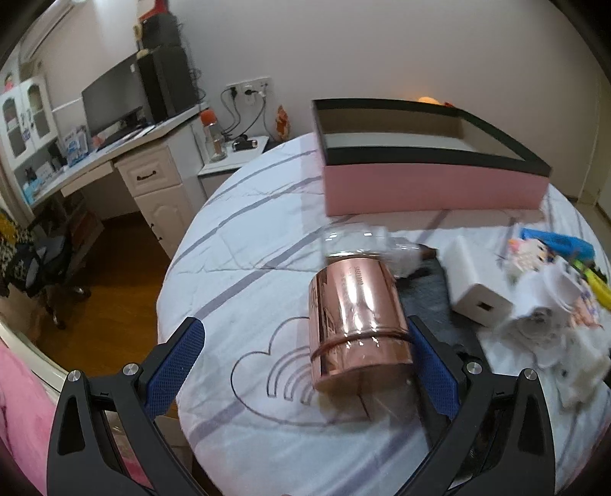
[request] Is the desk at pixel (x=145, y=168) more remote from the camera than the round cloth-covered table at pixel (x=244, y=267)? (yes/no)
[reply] Yes
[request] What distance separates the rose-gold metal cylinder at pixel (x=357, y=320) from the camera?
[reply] Approx. 8.6 centimetres
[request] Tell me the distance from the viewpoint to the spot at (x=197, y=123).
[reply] Approx. 92.6 centimetres
